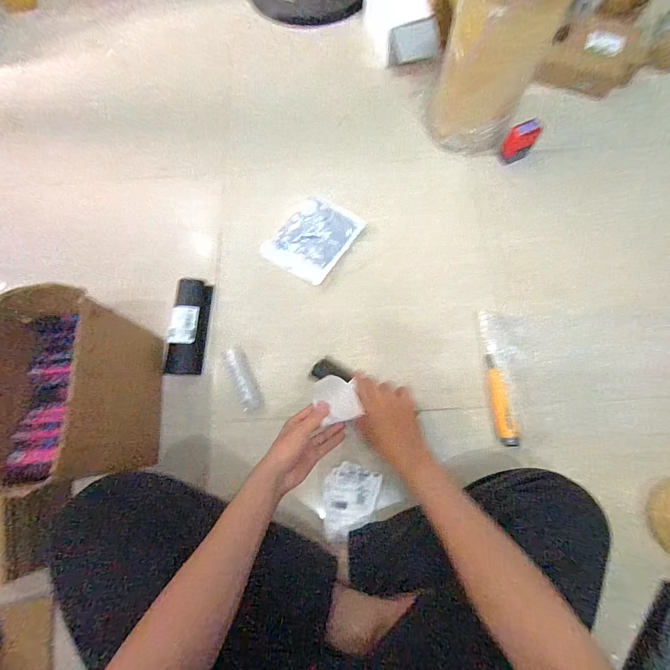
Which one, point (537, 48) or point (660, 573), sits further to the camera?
point (537, 48)

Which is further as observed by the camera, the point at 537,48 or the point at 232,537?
the point at 537,48

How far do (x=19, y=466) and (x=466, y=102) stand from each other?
106.8 cm

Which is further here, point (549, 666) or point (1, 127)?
point (1, 127)

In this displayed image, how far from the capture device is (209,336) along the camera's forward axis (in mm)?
710

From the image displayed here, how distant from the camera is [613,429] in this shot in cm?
62.1

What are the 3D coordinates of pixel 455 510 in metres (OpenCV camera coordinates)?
(0.156, 0.226, 0.440)

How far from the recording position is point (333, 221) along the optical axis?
30.03 inches

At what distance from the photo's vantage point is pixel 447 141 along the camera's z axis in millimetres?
815

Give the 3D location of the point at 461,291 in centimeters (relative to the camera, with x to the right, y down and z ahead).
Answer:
(27.3, -9.3, 73.1)

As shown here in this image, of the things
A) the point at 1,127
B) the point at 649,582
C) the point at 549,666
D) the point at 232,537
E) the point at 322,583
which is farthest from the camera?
the point at 1,127

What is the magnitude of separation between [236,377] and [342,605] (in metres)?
0.40

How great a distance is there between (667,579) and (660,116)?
3.482 ft

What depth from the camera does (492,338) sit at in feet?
2.22

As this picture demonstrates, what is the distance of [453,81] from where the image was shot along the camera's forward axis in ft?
2.40

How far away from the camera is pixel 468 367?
0.69 meters

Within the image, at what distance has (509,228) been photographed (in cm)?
77.0

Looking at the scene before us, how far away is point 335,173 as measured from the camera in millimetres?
880

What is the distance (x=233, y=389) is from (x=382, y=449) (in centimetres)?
30.9

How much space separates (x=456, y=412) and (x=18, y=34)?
1.67 m

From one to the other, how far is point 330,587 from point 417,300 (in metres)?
0.54

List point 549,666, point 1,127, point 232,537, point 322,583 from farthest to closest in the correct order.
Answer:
point 1,127 → point 322,583 → point 232,537 → point 549,666

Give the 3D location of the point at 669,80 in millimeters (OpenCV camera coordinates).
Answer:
(842, -640, 856)
